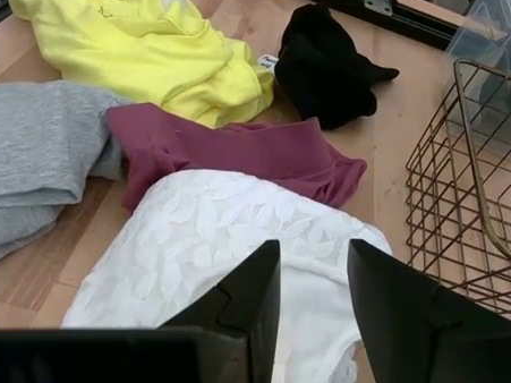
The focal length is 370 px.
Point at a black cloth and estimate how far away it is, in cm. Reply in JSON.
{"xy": [326, 76], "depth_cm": 37.9}
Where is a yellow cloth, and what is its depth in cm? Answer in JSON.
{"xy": [133, 48], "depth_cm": 32.4}
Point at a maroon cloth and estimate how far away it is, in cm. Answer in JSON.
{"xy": [283, 154], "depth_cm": 29.6}
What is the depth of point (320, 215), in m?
0.247
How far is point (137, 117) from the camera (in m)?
0.263
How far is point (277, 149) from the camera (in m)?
0.296
